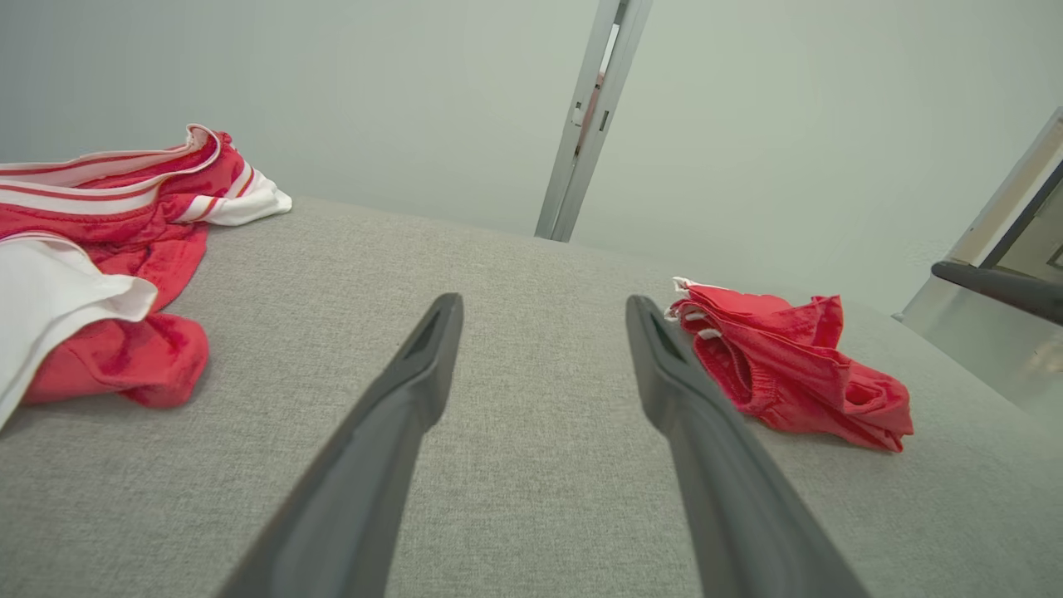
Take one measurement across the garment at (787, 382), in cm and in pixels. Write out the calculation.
Actual span ≈ 9.2 cm
Endpoints: (779, 428), (803, 305)
Span in the image = √((803 − 779)² + (428 − 305)²) = 125 px
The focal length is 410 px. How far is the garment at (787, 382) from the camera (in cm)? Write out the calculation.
Depth = focal length × actual span / span in the image = 410 × 9.2 / 125 = 30.2 cm
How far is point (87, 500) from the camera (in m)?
0.156
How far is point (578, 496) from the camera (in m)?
0.214
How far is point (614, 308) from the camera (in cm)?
37.6
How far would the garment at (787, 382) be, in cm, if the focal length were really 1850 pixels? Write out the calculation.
Depth = focal length × actual span / span in the image = 1850 × 9.2 / 125 = 136.2 cm
